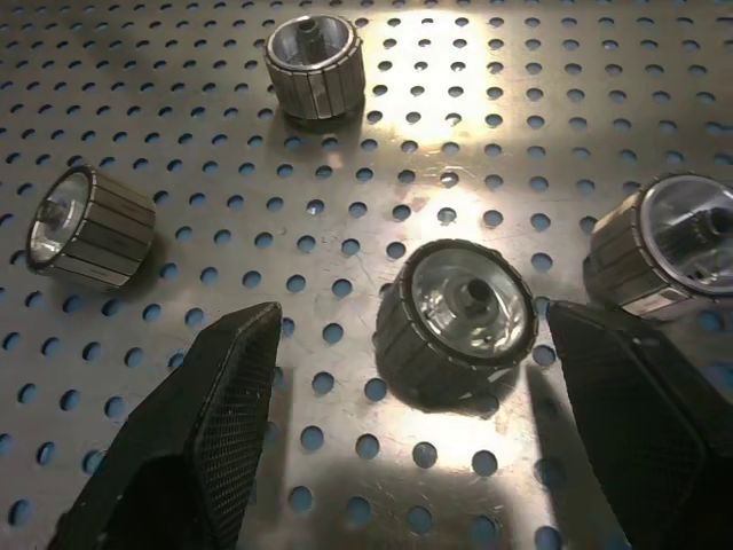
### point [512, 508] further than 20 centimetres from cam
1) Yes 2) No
2)

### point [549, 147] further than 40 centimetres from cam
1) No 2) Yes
1)

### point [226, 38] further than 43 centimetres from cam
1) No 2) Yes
1)

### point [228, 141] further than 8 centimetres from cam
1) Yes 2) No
1)

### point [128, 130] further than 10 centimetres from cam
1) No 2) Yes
2)

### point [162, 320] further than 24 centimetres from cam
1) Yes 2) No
2)

